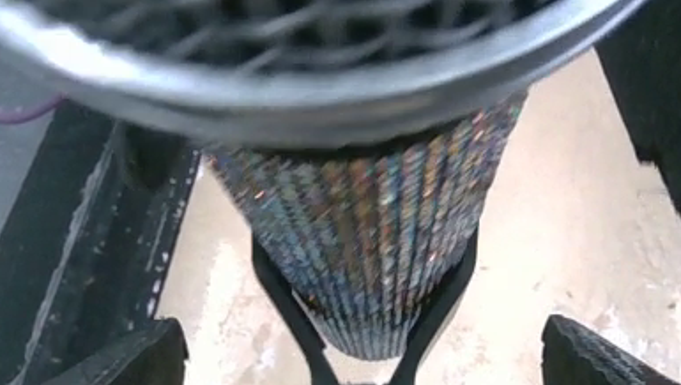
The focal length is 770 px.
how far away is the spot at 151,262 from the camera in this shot About 47.8 cm.
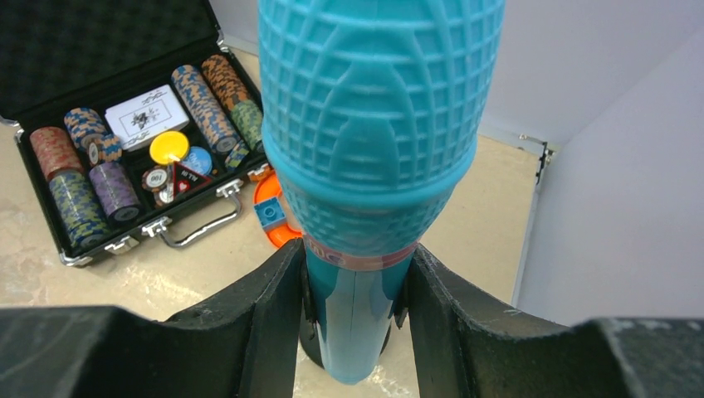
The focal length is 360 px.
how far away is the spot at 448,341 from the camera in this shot About 8.1 cm.
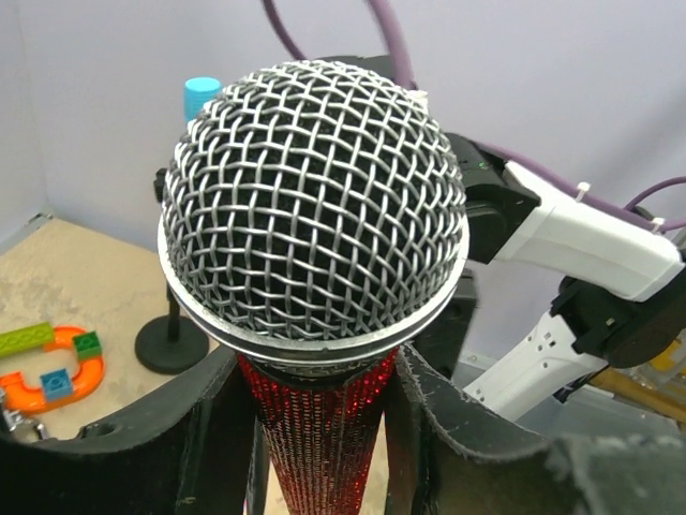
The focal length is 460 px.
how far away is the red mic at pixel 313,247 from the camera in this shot About 6.6 cm.
